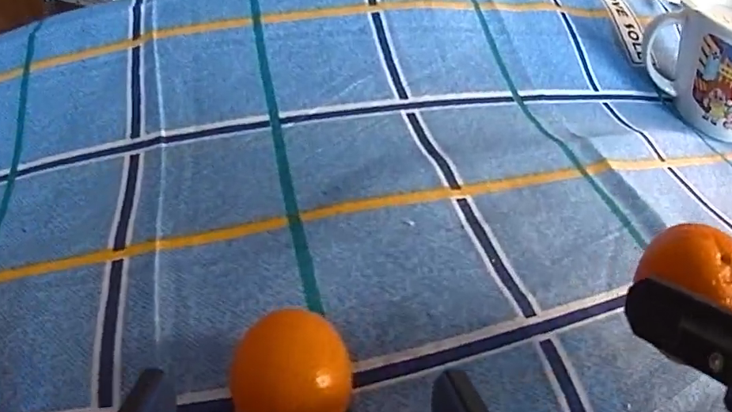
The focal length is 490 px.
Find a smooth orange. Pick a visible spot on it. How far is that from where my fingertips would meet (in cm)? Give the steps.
Where the fingertips would meet: at (301, 380), depth ≈ 13.1 cm
Smooth orange: at (291, 364), depth ≈ 12.9 cm
Ahead = object depth - fingertip depth = 12.9 - 13.1 = -0.2 cm
Right of the fingertips ≈ -0.3 cm
Down from the fingertips ≈ -0.5 cm
Total distance = √(ahead² + right² + down²) = √((-0.2)² + (-0.3)² + (-0.5)²) = 0.6 cm
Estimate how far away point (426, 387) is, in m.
0.15
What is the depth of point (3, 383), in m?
0.15
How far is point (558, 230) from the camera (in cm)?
19.7
